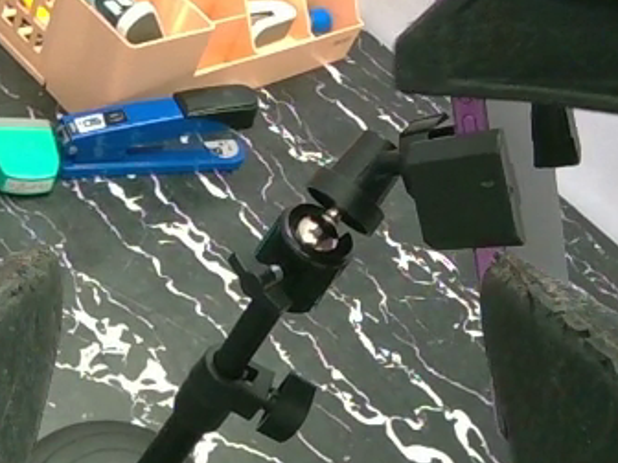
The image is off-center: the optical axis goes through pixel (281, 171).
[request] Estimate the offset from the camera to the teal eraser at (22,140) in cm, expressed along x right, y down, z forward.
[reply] (-16.8, -2.0, 51.5)
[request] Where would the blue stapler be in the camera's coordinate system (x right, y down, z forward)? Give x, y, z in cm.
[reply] (-9.0, -2.4, 55.5)
